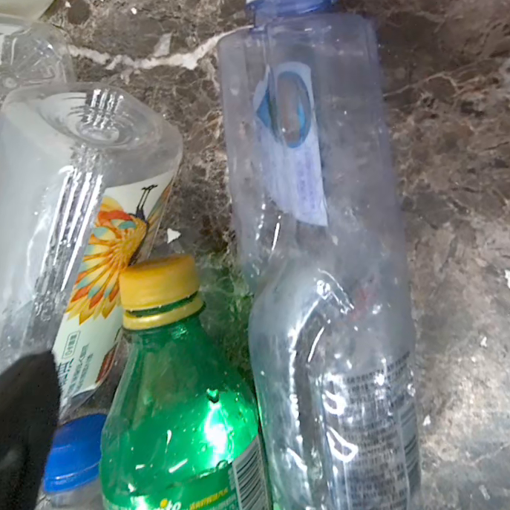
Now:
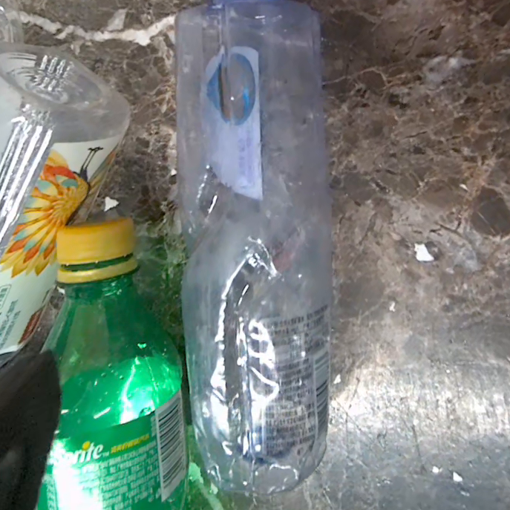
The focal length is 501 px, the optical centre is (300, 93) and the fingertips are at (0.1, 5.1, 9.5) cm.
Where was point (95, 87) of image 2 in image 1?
[145, 120]
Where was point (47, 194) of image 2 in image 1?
[105, 240]
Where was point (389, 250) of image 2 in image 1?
[475, 278]
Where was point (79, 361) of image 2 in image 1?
[152, 406]
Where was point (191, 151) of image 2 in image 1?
[248, 179]
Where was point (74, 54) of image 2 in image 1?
[124, 85]
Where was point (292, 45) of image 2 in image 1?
[347, 55]
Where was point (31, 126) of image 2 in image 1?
[81, 173]
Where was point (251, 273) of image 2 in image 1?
[323, 307]
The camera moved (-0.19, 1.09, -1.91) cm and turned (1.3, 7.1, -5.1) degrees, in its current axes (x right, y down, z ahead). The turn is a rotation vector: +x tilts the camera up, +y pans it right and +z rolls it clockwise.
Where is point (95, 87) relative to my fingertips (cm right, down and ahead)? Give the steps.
Match in image 1: (145, 120)
Lens distortion: small, but non-square pixels can throw off triangulation
Depth: about 22.2 cm
Right of the camera = (x - centre x) * depth / focal length = (95 - 300) * 22.2 / 501 = -9.1 cm
Down from the camera = (y - centre y) * depth / focal length = (87 - 93) * 22.2 / 501 = -0.3 cm
From the fingertips = (right, down, depth) - fingertips = (-9.1, -0.3, 22.2) - (0.1, 5.1, 9.5) = (-9.2, -5.4, 12.7) cm
Would the fingertips close on that exact spot? no
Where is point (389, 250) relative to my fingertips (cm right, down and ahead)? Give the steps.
Match in image 1: (475, 278)
Lens distortion: small
Without the rotation = (475, 278) rotated by (-1.3, -7.1, 5.1) degrees = (392, 297)
Disparity in y = 297 - 250 = 47 px
Pixels from centre = 297 - 93 = 204 px
Depth = (focal length * move down - pixels from centre * move ahead) / disparity = (501 * 1.09 - 204 * (-1.91)) / 47 = (546.09 - (-389.64)) / 47 = 935.73 / 47 = 19.9 cm
Right of the camera: about 3.5 cm
Down from the camera: about 5.8 cm
From the fingertips = (right, down, depth) - fingertips = (3.5, 5.8, 19.9) - (0.1, 5.1, 9.5) = (3.4, 0.7, 10.4) cm
Would the fingertips close on that exact spot? no
